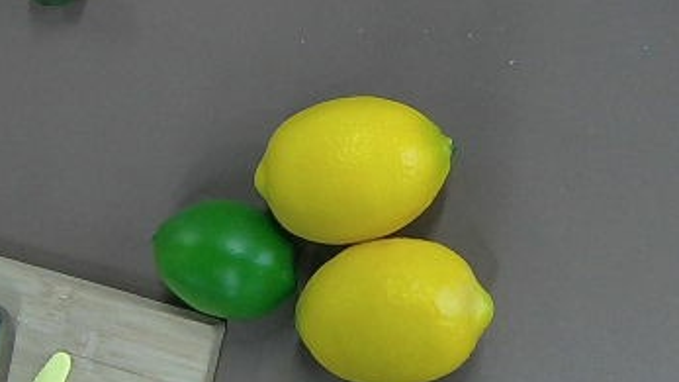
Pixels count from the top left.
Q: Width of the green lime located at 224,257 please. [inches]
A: It's about 2.5 in across.
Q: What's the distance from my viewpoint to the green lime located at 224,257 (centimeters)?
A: The depth is 41.2 cm.
